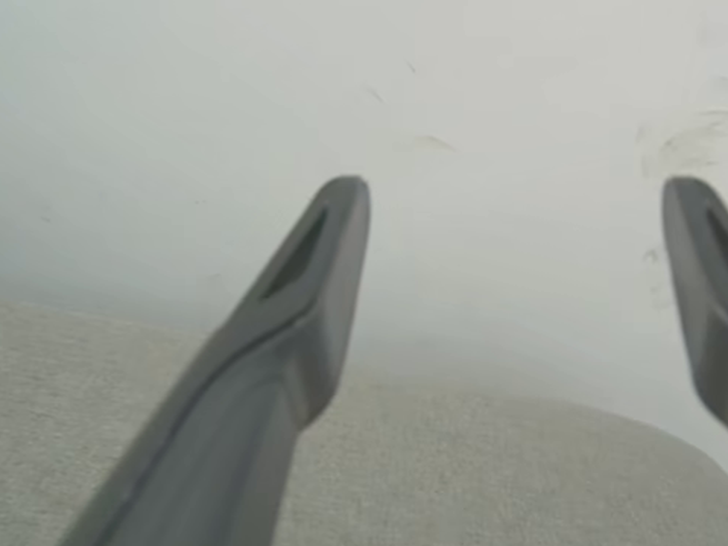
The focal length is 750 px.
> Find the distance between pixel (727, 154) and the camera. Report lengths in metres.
0.520
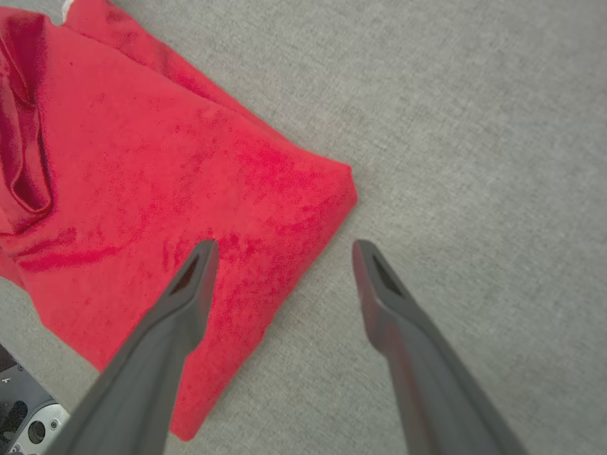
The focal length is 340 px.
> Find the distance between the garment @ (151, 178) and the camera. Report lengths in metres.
0.164
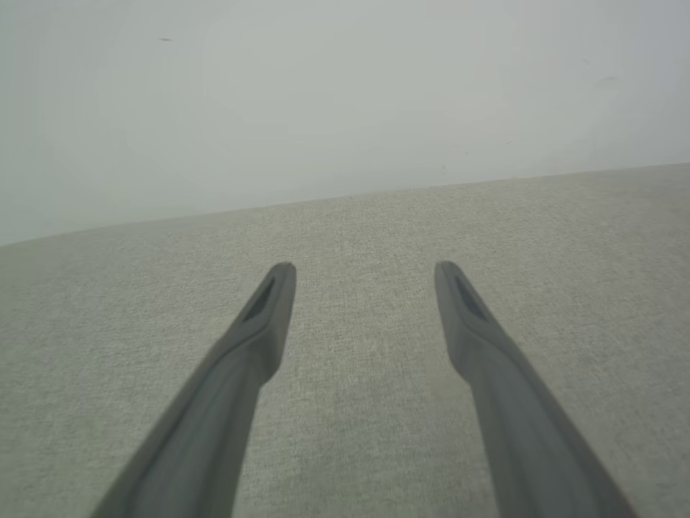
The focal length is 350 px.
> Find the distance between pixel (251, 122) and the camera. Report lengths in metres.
0.517
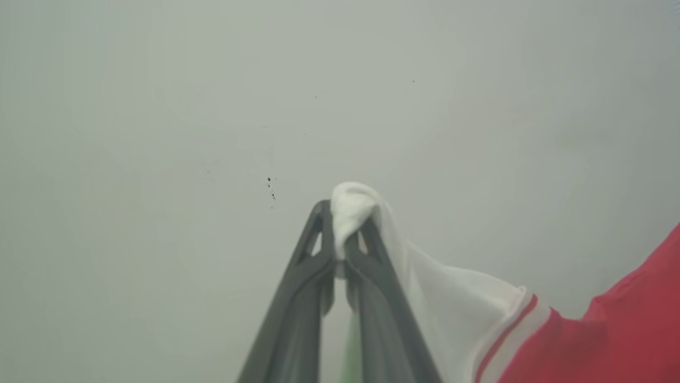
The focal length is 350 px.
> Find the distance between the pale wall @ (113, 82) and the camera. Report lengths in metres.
0.517
